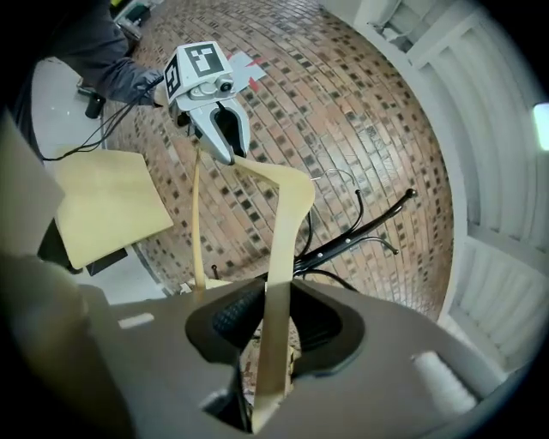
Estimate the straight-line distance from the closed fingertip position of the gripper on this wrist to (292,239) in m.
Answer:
0.040

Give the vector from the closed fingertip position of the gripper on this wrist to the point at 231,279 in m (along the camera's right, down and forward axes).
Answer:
(-0.279, 0.341, 0.635)

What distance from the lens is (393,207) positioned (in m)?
0.323

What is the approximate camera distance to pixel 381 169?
504 millimetres

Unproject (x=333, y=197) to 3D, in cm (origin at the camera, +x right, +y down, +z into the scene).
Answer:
(26.1, -9.1, 56.7)

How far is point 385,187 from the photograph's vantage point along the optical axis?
1.709ft

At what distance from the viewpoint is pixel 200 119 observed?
14.2cm

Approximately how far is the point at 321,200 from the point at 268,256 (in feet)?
1.300

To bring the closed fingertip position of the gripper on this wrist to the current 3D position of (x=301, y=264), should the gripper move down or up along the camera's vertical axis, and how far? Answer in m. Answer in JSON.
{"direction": "down", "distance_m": 0.090}

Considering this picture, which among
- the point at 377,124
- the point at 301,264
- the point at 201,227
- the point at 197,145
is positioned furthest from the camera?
the point at 201,227

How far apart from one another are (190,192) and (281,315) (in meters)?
0.763

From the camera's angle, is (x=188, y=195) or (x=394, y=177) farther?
(x=188, y=195)

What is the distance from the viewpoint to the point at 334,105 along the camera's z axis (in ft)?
1.512

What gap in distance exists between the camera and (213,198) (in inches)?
24.91

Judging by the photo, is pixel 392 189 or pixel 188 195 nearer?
pixel 392 189

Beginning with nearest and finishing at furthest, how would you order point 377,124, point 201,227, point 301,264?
point 301,264 < point 377,124 < point 201,227

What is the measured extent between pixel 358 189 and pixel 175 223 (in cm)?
105.3

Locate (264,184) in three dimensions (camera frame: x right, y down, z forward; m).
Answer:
(-0.057, -0.151, 0.589)

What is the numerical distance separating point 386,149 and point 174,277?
160.8 centimetres

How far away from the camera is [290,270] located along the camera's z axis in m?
0.109

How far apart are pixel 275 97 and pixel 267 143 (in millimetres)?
241

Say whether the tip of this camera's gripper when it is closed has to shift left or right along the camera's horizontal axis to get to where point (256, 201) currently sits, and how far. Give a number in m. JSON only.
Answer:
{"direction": "left", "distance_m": 0.088}

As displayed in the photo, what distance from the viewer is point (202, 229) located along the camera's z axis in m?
0.682

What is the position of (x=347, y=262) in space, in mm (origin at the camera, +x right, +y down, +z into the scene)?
(387, 249, 635)

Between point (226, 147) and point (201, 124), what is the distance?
5.1cm

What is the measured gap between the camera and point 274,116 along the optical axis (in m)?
0.507

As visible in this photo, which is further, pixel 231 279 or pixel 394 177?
pixel 231 279
